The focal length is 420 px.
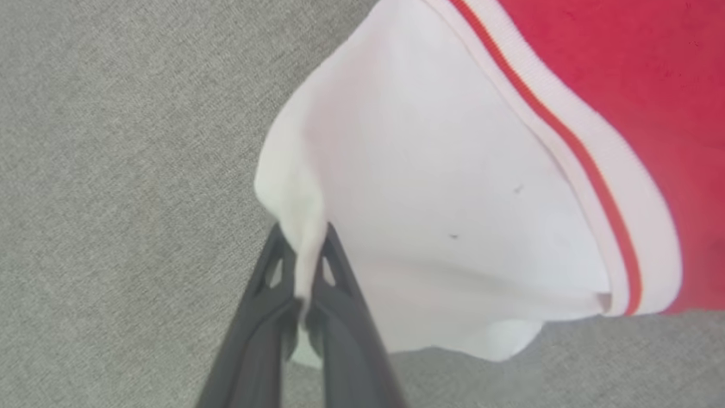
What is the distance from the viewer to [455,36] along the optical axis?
15.2cm

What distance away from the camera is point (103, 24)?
18.6 cm

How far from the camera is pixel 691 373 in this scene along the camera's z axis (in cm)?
16.6

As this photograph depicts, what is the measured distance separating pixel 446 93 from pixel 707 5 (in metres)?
0.097

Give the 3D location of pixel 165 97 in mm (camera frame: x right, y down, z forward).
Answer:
(-88, -48, 179)

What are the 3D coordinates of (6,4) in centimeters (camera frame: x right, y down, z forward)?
(-18.7, -10.5, 19.6)

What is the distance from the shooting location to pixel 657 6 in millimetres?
153

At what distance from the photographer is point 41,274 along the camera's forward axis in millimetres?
180

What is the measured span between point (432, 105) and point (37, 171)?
0.183 metres

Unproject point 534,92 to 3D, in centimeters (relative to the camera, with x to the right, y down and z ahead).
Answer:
(5.9, -3.9, 15.1)

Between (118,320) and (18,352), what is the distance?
58mm

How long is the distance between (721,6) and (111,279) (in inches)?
10.23

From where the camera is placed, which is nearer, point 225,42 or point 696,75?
point 696,75

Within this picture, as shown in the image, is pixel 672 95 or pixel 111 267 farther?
pixel 111 267

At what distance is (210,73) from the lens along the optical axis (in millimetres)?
178

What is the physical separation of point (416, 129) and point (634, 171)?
7.2 cm

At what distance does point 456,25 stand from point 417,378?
0.133 m

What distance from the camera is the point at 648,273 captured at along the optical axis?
144 millimetres

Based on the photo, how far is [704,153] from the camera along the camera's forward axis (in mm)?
147

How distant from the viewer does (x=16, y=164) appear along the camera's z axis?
0.185m
